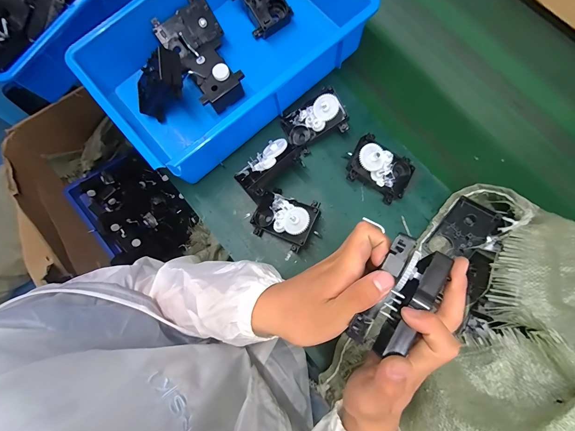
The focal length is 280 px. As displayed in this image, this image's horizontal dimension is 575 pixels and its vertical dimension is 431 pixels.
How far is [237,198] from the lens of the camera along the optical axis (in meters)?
0.480

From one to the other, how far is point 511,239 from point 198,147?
436 mm

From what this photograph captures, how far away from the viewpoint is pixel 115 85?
0.519 meters

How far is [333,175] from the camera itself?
0.472m

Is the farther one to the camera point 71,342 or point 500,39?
point 500,39

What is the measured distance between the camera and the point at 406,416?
0.315 m

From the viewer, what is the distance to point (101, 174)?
1.092 meters

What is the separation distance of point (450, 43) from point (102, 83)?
71.0 cm

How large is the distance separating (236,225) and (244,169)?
94mm

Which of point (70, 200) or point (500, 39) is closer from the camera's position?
point (500, 39)

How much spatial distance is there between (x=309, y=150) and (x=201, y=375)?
1.166 ft

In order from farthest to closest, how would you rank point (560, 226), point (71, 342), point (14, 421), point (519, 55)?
point (519, 55)
point (560, 226)
point (71, 342)
point (14, 421)

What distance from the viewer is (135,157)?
1.115 metres

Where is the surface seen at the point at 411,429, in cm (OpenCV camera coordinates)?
(13.6, 23.5, 30.5)

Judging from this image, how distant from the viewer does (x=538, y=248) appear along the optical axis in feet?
1.157

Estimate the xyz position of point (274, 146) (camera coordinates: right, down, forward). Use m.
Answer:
(-0.021, -0.107, 0.441)

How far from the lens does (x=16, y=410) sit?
187 mm

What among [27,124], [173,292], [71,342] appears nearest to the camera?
[71,342]

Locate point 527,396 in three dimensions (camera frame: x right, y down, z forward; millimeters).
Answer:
(254, 191, 293)

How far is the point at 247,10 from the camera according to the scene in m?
0.493

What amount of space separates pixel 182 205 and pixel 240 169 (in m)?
0.719

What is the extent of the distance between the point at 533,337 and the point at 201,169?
472 mm

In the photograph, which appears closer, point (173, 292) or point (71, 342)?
point (71, 342)
